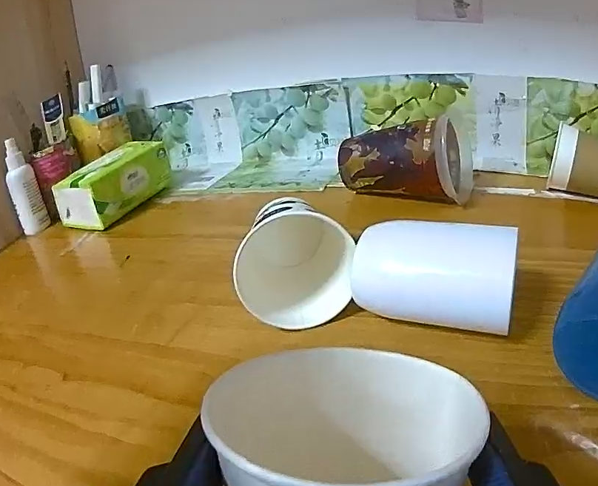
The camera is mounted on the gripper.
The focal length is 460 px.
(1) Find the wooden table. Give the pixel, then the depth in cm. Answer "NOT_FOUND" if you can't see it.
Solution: 61,373, 26.8cm
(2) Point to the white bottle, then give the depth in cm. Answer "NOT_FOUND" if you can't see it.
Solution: 24,188, 51.5cm
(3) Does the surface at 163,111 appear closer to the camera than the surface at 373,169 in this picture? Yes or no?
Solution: no
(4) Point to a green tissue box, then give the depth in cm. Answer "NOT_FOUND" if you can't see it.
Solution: 112,184, 48.2cm
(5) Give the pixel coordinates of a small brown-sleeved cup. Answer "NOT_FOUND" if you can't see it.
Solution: 593,173
